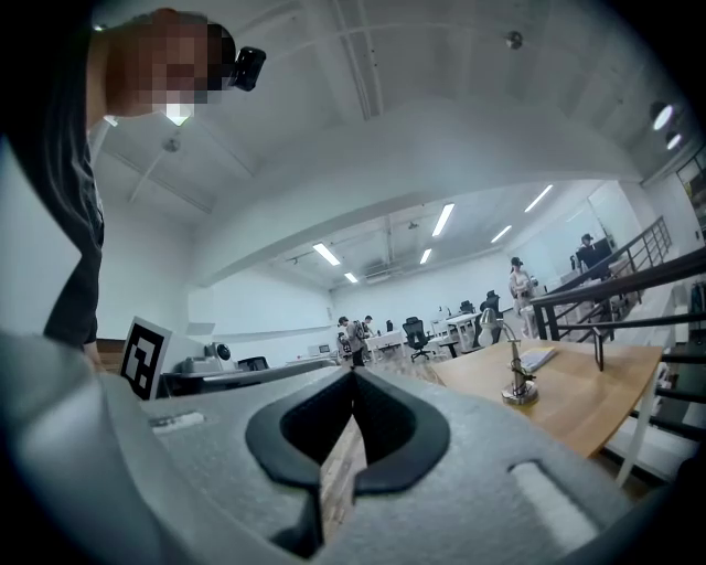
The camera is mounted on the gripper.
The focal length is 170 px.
Operator: Tell me the distance between the surface at column 388, row 149 and the surface at column 287, row 221. Measure in m. Leave out the unit.
Robot: 1.18
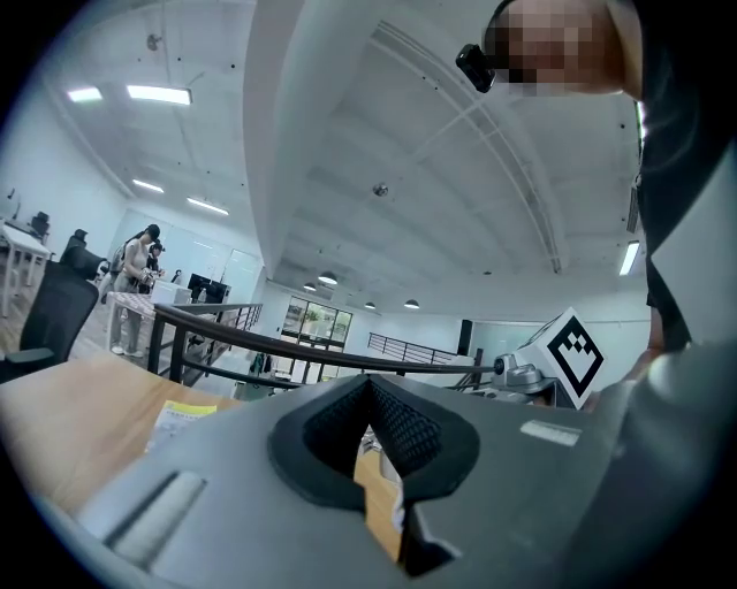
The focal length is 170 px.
Operator: Tell me the distance between the surface at column 394, row 324 and the surface at column 438, row 209. Measure in m. Leave out the unit.
Robot: 5.24
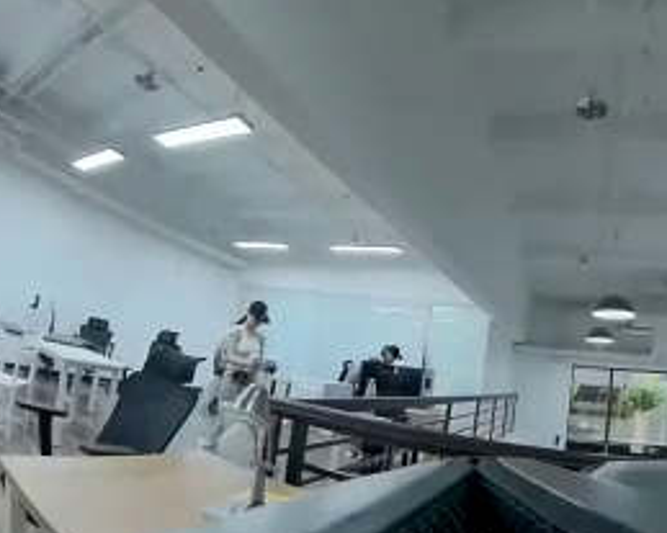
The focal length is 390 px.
Operator: Tell me the distance between the surface at column 431, row 6 and the surface at column 114, row 307. Measure in m. Leave out the unit.
Robot: 5.59
